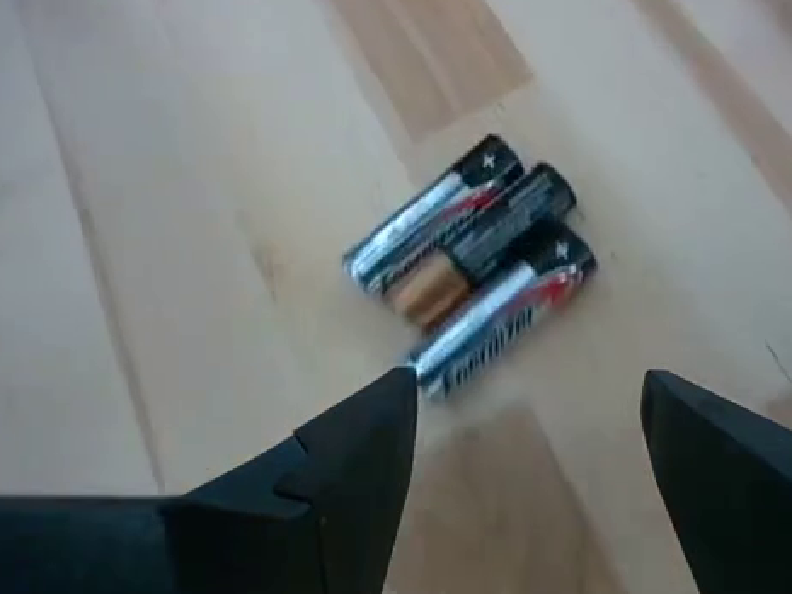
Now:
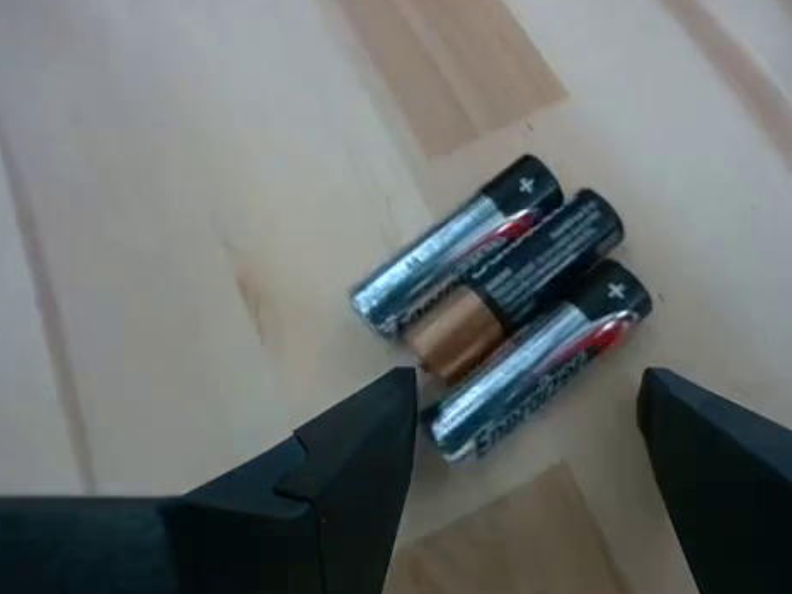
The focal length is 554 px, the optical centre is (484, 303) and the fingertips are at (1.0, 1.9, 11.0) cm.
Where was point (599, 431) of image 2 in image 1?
[555, 373]
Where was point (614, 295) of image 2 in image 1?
[562, 254]
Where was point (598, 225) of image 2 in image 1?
[550, 194]
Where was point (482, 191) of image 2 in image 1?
[452, 168]
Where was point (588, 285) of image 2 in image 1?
[540, 246]
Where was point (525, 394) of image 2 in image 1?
[486, 339]
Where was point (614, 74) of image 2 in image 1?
[577, 55]
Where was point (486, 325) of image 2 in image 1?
[455, 283]
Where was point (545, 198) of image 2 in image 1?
[508, 171]
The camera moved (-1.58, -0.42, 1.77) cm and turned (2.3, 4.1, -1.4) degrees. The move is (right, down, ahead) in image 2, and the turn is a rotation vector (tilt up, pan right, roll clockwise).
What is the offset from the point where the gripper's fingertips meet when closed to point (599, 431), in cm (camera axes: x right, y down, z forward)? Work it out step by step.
Match in image 1: (555, 373)
Lens distortion: small
Corrected for the turn = (555, 373) rotated by (-2.3, -4.1, 1.4) degrees = (513, 396)
Disparity in x = 513 - 599 = -86 px
Pixels from centre = 513 - 484 = 29 px
Depth = (focal length * move right - pixels from centre * move ahead) / disparity = (554 * (-1.58) - 29 * 1.77) / (-86) = (-875.32 - 51.33) / (-86) = -926.65 / (-86) = 10.8 cm
Right of the camera = (x - centre x) * depth / focal length = (599 - 484) * 10.8 / 554 = 2.2 cm
Down from the camera = (y - centre y) * depth / focal length = (431 - 303) * 10.8 / 554 = 2.5 cm
Offset = (right, down, depth) - fingertips = (2.2, 2.5, 10.8) - (1.0, 1.9, 11.0) = (1.2, 0.6, -0.2) cm
Between the fingers? yes
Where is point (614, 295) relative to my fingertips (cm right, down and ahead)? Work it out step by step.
Match in image 1: (562, 254)
Lens distortion: small
Corrected for the turn = (562, 254) rotated by (-2.3, -4.1, 1.4) degrees = (523, 278)
Disparity in x = 523 - 614 = -91 px
Pixels from centre = 523 - 484 = 39 px
Depth = (focal length * move right - pixels from centre * move ahead) / disparity = (554 * (-1.58) - 39 * 1.77) / (-91) = (-875.32 - 69.03) / (-91) = -944.35 / (-91) = 10.4 cm
Right of the camera = (x - centre x) * depth / focal length = (614 - 484) * 10.4 / 554 = 2.4 cm
Down from the camera = (y - centre y) * depth / focal length = (295 - 303) * 10.4 / 554 = -0.2 cm
Offset = (right, down, depth) - fingertips = (2.4, -0.2, 10.4) - (1.0, 1.9, 11.0) = (1.4, -2.1, -0.6) cm
Between the fingers? no
